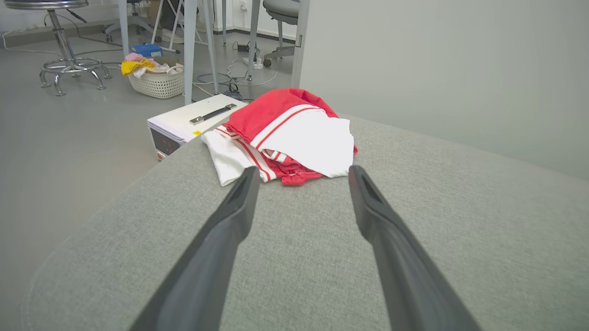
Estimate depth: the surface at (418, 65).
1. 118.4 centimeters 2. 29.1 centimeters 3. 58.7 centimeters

3

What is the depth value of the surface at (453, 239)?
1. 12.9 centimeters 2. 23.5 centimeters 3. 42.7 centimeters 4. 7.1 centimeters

2

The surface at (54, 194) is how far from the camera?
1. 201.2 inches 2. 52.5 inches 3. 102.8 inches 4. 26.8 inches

4

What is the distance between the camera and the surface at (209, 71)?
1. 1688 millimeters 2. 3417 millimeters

1

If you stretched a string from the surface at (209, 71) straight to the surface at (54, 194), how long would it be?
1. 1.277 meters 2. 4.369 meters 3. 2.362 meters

1

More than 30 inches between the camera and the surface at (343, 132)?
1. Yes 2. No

2

